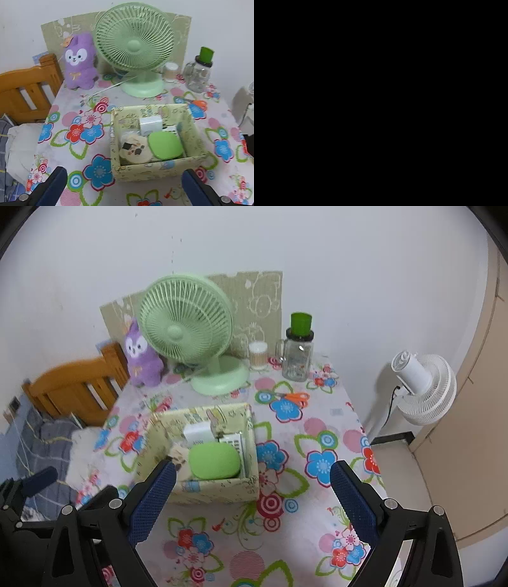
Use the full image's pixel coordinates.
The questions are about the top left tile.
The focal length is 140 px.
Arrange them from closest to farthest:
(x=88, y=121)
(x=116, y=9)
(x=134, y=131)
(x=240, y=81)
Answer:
(x=116, y=9) → (x=134, y=131) → (x=88, y=121) → (x=240, y=81)

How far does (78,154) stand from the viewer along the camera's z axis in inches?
13.77

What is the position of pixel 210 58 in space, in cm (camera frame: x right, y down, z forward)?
(30.0, -17.7, 43.0)

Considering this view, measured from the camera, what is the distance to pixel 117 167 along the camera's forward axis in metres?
0.226

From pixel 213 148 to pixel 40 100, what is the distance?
2.716 ft

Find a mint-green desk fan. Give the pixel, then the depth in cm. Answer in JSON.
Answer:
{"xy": [135, 46], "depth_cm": 33.4}

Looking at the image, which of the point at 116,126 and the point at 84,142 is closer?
the point at 116,126

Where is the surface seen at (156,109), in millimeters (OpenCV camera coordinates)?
(73, 15, 346)

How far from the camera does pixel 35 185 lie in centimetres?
27.3

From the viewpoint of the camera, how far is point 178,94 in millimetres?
523

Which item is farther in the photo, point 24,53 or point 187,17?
point 24,53

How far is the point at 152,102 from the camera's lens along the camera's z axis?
1.612ft

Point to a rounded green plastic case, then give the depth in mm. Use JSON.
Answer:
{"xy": [165, 145], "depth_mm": 307}

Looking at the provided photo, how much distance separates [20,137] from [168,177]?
0.578m

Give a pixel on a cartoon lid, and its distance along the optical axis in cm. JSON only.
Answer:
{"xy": [135, 151], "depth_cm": 30.4}

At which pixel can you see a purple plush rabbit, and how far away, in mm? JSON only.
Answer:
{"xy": [79, 62], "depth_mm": 490}

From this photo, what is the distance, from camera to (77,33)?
49.4 cm

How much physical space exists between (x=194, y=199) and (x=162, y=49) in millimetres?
338

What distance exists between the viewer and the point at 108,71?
2.066 ft

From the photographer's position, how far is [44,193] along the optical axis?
0.063 m

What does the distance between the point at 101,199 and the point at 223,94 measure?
2.811ft

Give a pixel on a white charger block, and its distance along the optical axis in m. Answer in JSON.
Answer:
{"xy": [150, 124], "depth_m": 0.339}
